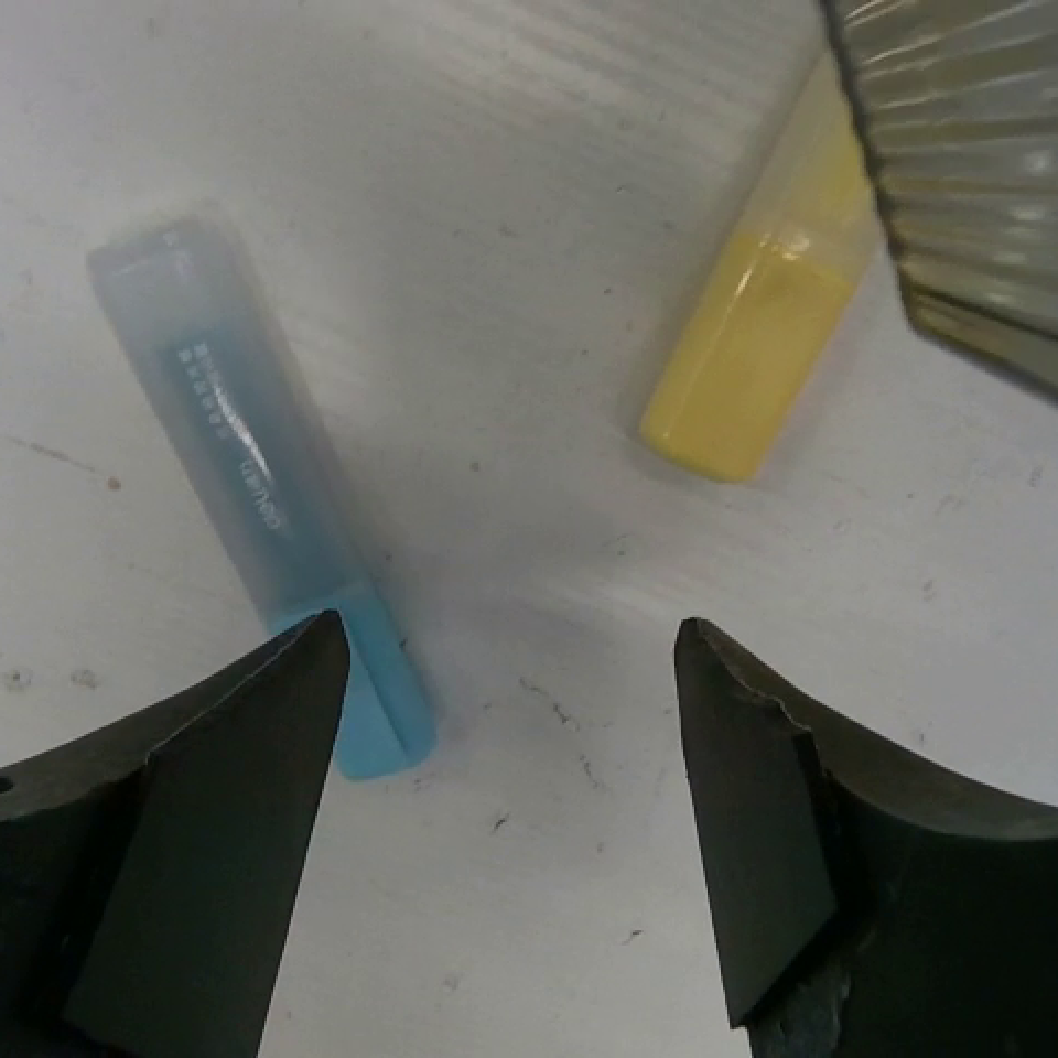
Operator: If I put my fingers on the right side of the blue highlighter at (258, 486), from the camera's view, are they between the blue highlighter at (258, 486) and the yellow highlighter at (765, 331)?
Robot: Yes.
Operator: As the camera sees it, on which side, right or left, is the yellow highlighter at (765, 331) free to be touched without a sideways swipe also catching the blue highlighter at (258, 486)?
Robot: Right.
